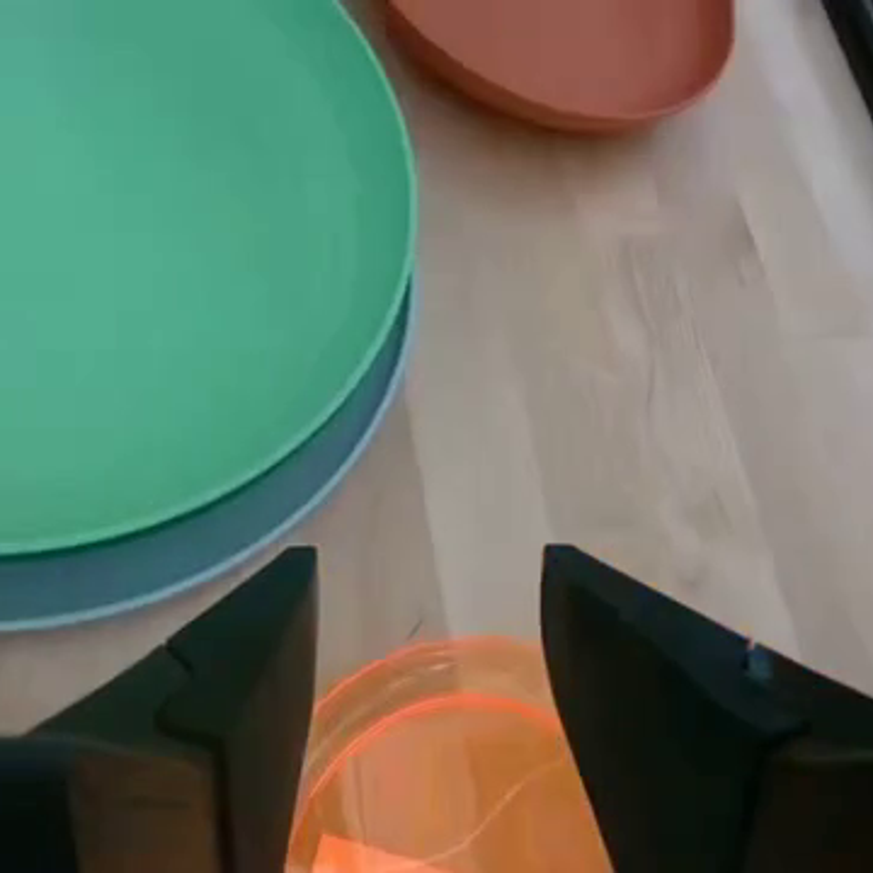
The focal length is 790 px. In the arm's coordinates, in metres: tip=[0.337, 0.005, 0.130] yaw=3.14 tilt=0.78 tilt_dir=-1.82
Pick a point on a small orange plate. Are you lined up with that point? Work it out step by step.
Small orange plate: at (444, 755)
Spot straight below the gripper: (276, 675)
Error right in the picture ≈ 0.052 m
Error up in the picture ≈ -0.022 m
Picture right, in the arm's axes = (cos(yaw), sin(yaw)) = (cos(3.14), sin(3.14)) = (-1.000, 0.002)
Picture up, in the arm's axes = (-sin(yaw), cos(yaw)) = (-0.002, -1.000)
Move = error right × picture right + error up × picture up = 0.052 × (-1.000, 0.002) + (-0.022) × (-0.002, -1.000) = (-0.052, 0.022) m
Target = tip + move = (0.337, 0.005) + (-0.052, 0.022) = (0.285, 0.027) m
Length of the move = √((-0.052)² + 0.022²) = 0.056 m
Lined up (within 0.02 m)? 0.056 ≥ 0.02, so no
